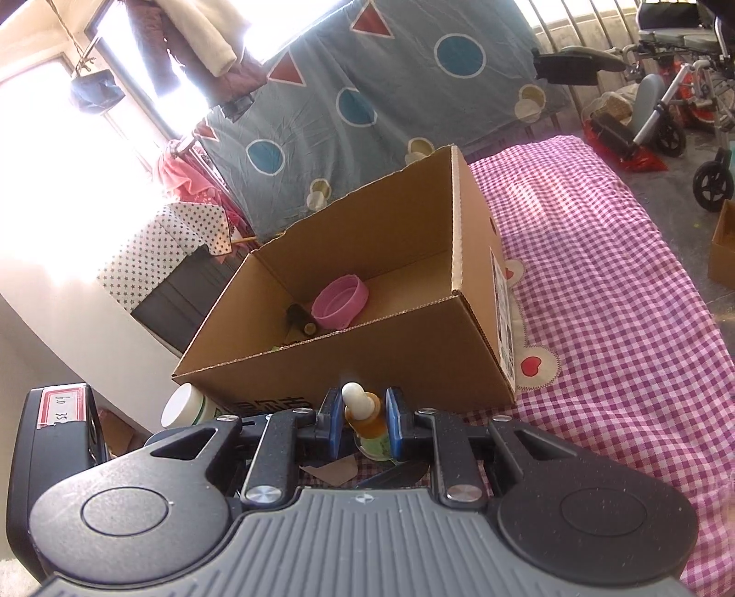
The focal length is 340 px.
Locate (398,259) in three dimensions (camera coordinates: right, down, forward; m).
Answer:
(0.038, -0.061, 0.386)

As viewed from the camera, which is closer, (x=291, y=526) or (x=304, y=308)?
(x=291, y=526)

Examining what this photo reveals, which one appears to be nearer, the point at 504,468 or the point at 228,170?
the point at 504,468

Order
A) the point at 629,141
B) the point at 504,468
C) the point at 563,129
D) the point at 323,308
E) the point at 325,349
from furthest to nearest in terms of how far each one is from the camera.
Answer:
the point at 563,129 → the point at 629,141 → the point at 323,308 → the point at 325,349 → the point at 504,468

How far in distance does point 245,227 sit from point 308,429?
1.87 metres

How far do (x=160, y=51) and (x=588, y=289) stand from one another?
1261 millimetres

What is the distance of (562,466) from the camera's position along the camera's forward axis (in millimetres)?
60

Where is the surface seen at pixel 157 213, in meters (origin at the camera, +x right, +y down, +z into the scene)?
(-0.804, -0.386, 1.116)

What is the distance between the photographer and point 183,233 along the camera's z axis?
3.782 ft

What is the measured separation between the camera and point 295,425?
0.09 meters

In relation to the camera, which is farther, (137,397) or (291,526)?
(137,397)

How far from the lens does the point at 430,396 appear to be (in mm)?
212

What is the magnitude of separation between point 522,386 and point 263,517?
0.667 ft

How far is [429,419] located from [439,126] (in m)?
1.49

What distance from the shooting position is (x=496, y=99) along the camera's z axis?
1147mm

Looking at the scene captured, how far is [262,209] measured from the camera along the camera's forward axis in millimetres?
1748

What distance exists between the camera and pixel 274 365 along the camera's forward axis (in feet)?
0.73

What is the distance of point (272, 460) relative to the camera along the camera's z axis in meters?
0.07

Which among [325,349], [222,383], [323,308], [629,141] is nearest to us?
[325,349]

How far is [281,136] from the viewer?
4.752 ft

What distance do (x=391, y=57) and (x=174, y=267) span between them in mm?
1193

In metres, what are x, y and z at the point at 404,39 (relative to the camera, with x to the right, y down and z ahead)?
(0.161, -1.097, 1.045)

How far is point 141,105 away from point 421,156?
1839mm
